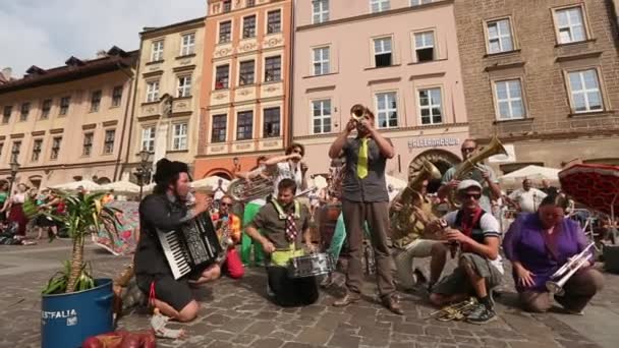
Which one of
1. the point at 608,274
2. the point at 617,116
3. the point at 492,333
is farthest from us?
the point at 617,116

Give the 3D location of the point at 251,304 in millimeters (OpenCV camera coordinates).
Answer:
(-642, 1461, 3389)

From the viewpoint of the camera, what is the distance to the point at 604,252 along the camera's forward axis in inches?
210

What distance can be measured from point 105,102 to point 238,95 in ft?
34.5

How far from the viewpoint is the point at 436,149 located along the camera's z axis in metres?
14.7

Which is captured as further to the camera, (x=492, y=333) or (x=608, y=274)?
(x=608, y=274)

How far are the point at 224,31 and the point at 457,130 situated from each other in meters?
16.1

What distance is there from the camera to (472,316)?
2.82 meters

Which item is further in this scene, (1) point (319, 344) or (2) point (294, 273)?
(2) point (294, 273)

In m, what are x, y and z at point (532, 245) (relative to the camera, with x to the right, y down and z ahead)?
(2.36, 0.76, 3.21)

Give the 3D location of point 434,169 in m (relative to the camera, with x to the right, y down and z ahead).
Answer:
(1.74, -0.06, 4.23)

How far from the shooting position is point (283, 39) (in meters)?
18.9

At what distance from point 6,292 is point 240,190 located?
347 centimetres

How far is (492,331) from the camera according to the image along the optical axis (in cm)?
264

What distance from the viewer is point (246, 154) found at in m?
17.9

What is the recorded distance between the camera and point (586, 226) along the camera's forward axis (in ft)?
26.1

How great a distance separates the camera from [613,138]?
1272cm

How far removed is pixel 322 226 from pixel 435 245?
1950 mm

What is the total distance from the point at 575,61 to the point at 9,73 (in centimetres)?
4716

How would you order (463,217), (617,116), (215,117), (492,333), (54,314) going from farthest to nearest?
(215,117) → (617,116) → (463,217) → (492,333) → (54,314)

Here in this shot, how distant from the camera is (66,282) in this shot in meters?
2.38

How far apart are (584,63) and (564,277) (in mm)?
15707

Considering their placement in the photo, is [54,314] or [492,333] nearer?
[54,314]
